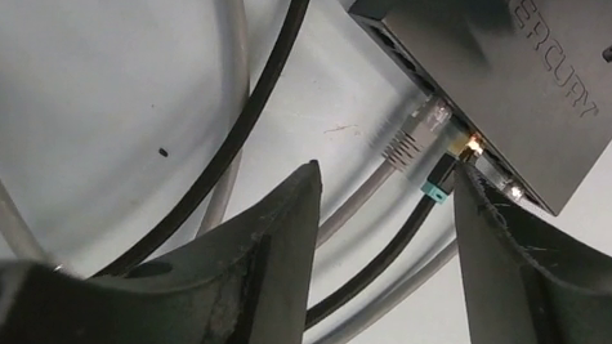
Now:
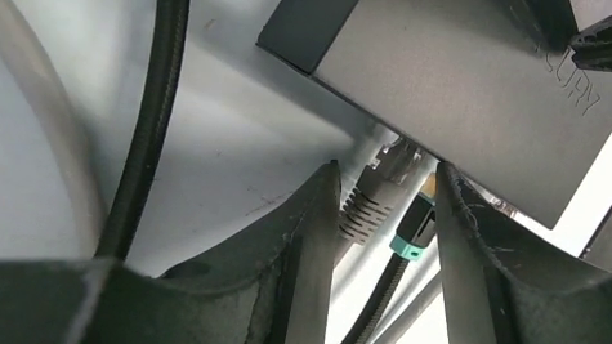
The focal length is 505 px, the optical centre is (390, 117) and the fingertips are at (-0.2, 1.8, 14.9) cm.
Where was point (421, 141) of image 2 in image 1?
[450, 97]
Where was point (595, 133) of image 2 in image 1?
[593, 136]
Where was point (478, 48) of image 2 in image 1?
[492, 36]
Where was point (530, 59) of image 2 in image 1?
[532, 56]
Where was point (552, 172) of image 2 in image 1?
[556, 162]
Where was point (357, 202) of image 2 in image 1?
[400, 138]
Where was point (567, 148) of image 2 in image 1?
[568, 143]
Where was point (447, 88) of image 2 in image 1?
[469, 60]
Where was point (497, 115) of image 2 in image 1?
[507, 95]
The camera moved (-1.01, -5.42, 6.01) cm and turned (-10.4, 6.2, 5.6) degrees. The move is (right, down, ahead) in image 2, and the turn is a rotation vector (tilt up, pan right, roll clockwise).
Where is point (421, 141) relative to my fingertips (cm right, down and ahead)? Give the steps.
In image 1: (450, 97)
Lens distortion: small
Corrected for the turn = (450, 97) rotated by (10.4, -6.2, -5.6) degrees = (389, 1)
Shift in y = 1 - 141 = -140 px
Pixels from centre = 1 - 117 = -116 px
Depth = (focal length * move down - pixels from centre * move ahead) / shift = (505 * (-5.42) - (-116) * 6.01) / (-140) = (-2737.1 - (-697.16)) / (-140) = -2039.94 / (-140) = 14.6 cm
Right of the camera = (x - centre x) * depth / focal length = (421 - 390) * 14.6 / 505 = 0.9 cm
Down from the camera = (y - centre y) * depth / focal length = (141 - 117) * 14.6 / 505 = 0.7 cm
From the fingertips = (right, down, depth) - fingertips = (0.9, 0.7, 14.6) - (-0.2, 1.8, 14.9) = (1.1, -1.1, -0.3) cm
Between the fingers? maybe
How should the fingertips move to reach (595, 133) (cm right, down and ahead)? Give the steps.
In image 1: (593, 136)
Lens distortion: small
Corrected for the turn = (593, 136) rotated by (10.4, -6.2, -5.6) degrees = (530, 28)
Shift in y = 28 - 133 = -105 px
Pixels from centre = 28 - 117 = -89 px
Depth = (focal length * move down - pixels from centre * move ahead) / shift = (505 * (-5.42) - (-89) * 6.01) / (-105) = (-2737.1 - (-534.89)) / (-105) = -2202.21 / (-105) = 21.0 cm
Right of the camera = (x - centre x) * depth / focal length = (595 - 390) * 21.0 / 505 = 8.5 cm
Down from the camera = (y - centre y) * depth / focal length = (133 - 117) * 21.0 / 505 = 0.7 cm
From the fingertips = (right, down, depth) - fingertips = (8.5, 0.7, 21.0) - (-0.2, 1.8, 14.9) = (8.7, -1.1, 6.1) cm
Between the fingers? no
